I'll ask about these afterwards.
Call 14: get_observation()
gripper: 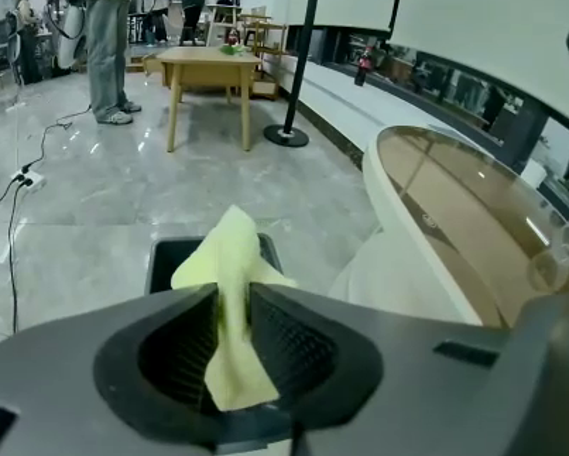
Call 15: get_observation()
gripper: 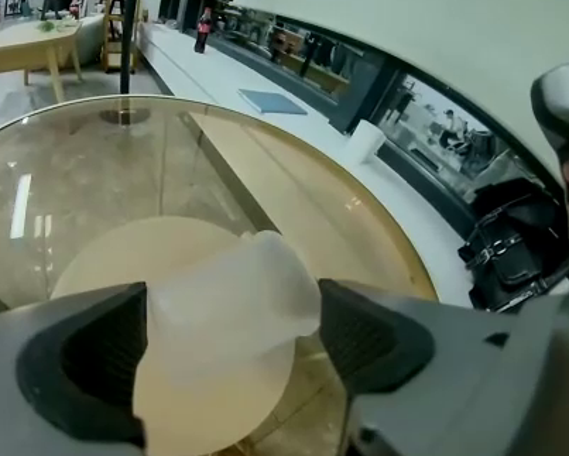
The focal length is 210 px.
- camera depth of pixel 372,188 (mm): 525
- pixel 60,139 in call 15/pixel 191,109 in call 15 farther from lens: pixel 191,109 in call 15
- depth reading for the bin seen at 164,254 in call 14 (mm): 293
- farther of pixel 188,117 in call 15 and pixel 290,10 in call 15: pixel 290,10 in call 15
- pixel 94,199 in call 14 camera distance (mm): 601
